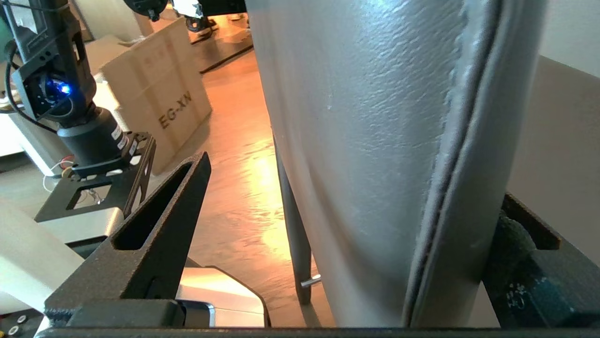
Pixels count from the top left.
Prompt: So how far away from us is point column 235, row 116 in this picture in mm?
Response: 1615 millimetres

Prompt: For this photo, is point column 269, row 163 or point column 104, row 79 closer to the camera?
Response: point column 104, row 79

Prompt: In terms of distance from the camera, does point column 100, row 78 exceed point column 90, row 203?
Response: yes

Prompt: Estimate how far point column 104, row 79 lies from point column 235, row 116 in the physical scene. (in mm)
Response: 701 millimetres

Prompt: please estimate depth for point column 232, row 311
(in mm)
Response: 554 millimetres

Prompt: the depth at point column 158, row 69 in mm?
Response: 1196 millimetres

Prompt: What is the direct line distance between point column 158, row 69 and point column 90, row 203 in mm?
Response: 878 millimetres

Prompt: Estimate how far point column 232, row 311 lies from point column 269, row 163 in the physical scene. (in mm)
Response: 778 millimetres

